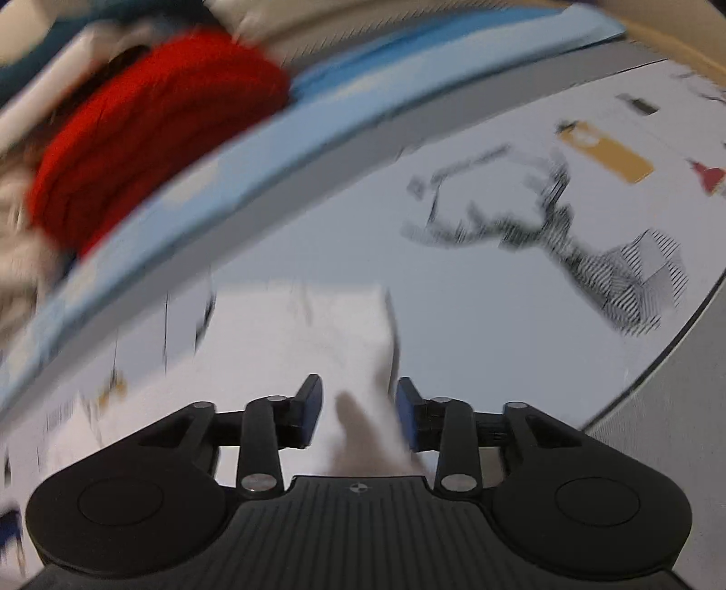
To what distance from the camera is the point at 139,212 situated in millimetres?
495

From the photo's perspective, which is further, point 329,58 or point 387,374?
point 329,58

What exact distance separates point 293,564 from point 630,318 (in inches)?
9.37

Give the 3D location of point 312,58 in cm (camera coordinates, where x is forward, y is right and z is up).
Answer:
(73.0, -12.5, 65.6)

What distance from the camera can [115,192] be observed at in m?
0.49

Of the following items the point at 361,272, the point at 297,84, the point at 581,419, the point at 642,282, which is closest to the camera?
the point at 581,419

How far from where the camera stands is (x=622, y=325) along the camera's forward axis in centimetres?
17.6

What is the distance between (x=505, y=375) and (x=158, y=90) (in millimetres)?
587

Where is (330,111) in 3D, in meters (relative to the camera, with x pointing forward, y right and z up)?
(0.439, -0.043, 0.282)

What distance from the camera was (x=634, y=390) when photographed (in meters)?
0.15

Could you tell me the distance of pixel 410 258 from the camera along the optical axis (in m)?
0.27

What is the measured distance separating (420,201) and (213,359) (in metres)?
0.23

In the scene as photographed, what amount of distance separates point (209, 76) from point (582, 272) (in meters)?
0.56

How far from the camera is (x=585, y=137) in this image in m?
0.28

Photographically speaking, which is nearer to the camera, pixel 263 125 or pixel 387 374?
pixel 387 374

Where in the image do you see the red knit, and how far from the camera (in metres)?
[149, 122], 0.420 metres

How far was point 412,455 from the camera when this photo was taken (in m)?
0.19

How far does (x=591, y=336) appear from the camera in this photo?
182mm
